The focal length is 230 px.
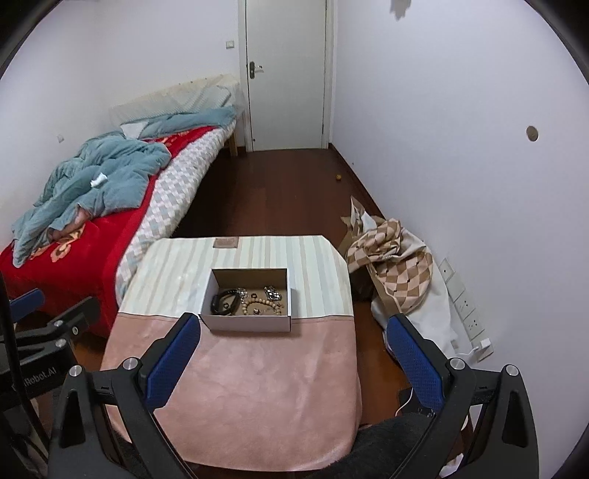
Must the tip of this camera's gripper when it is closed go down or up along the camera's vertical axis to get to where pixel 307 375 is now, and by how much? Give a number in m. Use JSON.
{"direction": "down", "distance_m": 0.202}

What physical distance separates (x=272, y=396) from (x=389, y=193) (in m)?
1.24

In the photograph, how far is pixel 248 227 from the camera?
4.590 ft

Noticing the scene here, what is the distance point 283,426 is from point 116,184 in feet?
3.32

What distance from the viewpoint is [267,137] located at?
2268 millimetres

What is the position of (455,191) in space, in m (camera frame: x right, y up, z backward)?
(0.618, 0.223, -0.681)

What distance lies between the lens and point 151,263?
581mm

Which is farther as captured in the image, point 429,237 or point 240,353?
point 429,237

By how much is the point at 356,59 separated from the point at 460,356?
197.9 cm

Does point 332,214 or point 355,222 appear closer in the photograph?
point 355,222

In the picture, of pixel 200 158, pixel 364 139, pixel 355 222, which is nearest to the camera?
pixel 355 222

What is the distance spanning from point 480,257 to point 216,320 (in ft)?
2.68

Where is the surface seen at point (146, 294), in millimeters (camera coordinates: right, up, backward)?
(-388, -118, -502)

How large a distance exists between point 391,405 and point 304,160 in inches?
84.06

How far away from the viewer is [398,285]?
818 millimetres

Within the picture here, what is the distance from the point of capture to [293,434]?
11.85 inches

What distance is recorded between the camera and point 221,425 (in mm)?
305

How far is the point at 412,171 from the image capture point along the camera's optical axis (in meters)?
0.97

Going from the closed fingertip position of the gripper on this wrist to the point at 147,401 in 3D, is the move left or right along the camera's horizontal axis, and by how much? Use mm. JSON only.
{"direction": "left", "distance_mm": 52}

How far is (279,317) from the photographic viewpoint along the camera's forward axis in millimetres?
405

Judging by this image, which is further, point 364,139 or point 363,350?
point 364,139

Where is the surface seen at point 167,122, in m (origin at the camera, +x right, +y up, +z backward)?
(-1.169, 1.185, -1.631)

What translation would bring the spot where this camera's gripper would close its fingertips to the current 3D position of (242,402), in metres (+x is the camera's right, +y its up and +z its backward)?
(-0.094, -0.244, -0.215)

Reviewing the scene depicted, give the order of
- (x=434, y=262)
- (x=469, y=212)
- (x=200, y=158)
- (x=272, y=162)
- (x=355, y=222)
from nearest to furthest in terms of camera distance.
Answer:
(x=469, y=212)
(x=434, y=262)
(x=355, y=222)
(x=200, y=158)
(x=272, y=162)

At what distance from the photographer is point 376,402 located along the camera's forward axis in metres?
0.67

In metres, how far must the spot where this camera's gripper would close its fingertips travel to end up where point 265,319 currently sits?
0.30

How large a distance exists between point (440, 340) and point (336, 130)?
2139 mm
